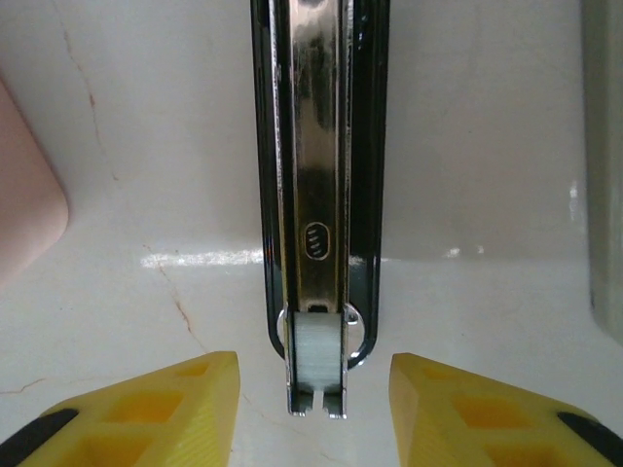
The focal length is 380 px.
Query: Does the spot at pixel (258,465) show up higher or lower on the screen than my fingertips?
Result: lower
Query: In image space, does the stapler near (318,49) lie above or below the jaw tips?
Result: above
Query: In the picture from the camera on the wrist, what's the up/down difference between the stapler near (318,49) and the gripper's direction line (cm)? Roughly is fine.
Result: 7 up
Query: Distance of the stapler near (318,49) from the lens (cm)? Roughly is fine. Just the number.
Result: 7
